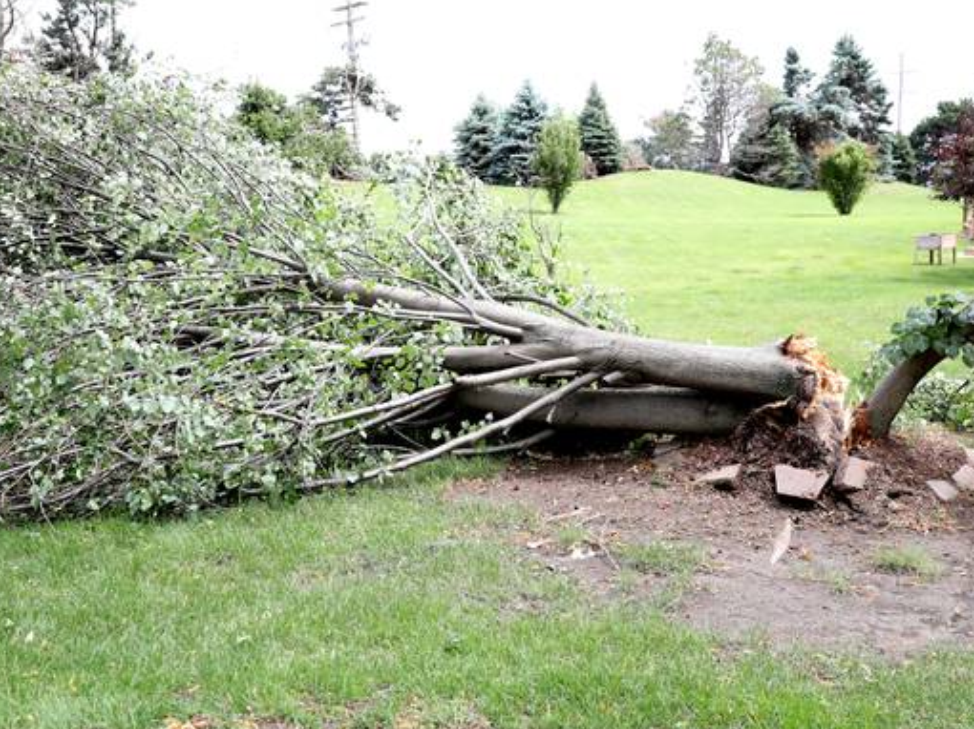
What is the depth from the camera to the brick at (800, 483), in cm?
523.0
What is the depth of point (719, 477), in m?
5.531
